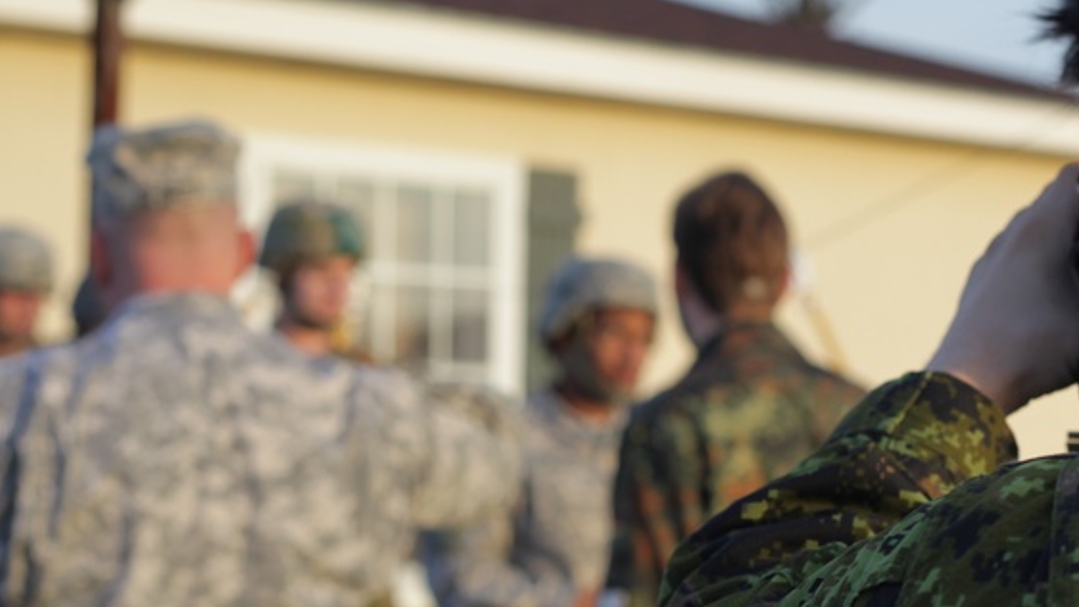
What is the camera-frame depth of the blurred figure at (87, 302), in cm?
617.8
